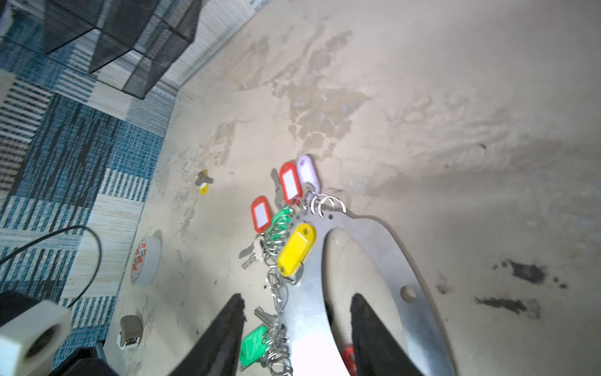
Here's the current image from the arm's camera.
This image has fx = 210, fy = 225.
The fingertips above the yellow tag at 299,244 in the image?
No.
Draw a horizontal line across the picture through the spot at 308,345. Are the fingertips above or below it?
Above.
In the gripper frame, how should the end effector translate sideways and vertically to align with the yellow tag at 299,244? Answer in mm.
Right 4 millimeters, then down 44 millimeters.
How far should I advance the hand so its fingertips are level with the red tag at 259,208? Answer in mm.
Roughly 153 millimeters.
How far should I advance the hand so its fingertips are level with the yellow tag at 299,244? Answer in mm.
Roughly 87 millimeters.
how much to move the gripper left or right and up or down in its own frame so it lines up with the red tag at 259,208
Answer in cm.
Left 4.2 centimeters, then down 4.9 centimeters.
